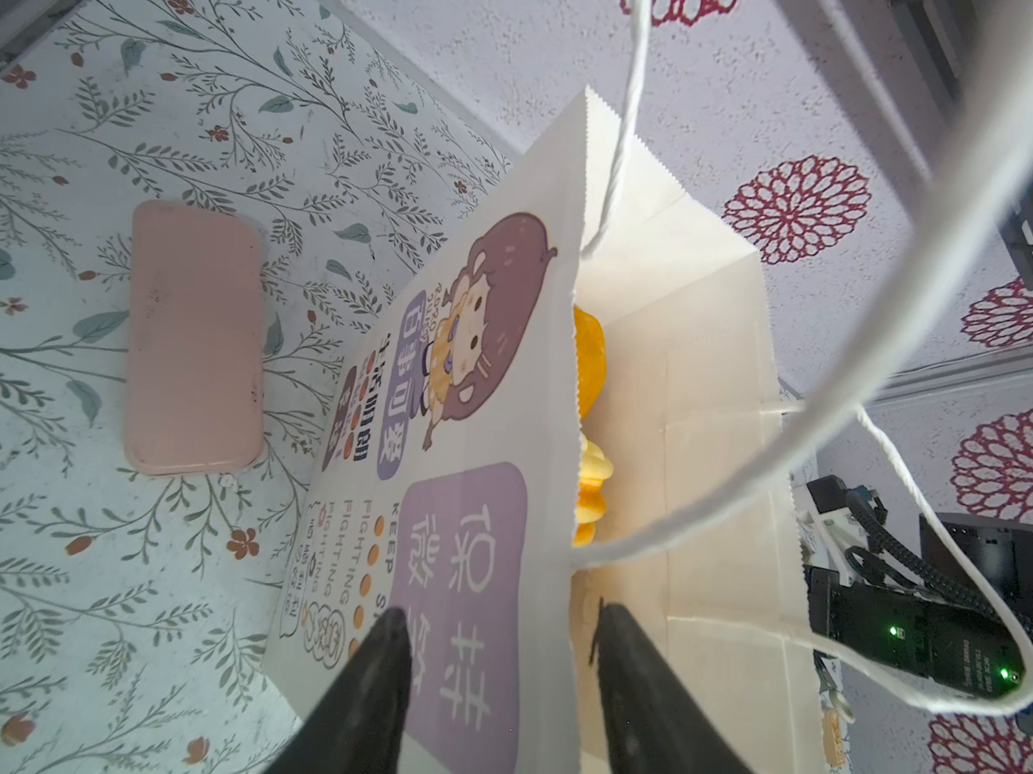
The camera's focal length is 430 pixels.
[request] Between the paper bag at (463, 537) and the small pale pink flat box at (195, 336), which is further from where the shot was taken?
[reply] The small pale pink flat box
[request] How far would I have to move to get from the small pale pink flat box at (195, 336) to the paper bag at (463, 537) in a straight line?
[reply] 245 millimetres
